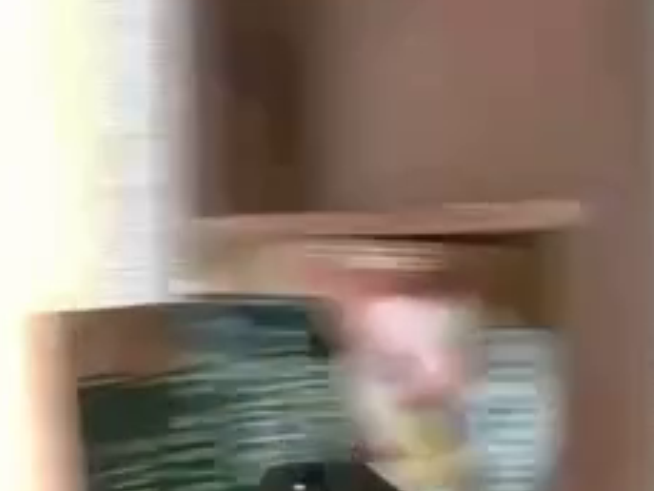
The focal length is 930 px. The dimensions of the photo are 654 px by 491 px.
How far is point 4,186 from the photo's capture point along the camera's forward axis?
0.855 feet

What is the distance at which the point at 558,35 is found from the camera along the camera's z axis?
18.1 cm

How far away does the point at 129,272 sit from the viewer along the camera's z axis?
237mm

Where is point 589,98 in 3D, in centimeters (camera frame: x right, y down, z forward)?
(4.7, -2.6, 17.8)

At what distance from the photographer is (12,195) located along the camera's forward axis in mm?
259

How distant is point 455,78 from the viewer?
19.0cm

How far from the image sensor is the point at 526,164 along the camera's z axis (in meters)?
0.183

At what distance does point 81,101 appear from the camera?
24.6 centimetres

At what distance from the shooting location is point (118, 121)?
0.782 feet

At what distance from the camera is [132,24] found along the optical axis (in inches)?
9.27
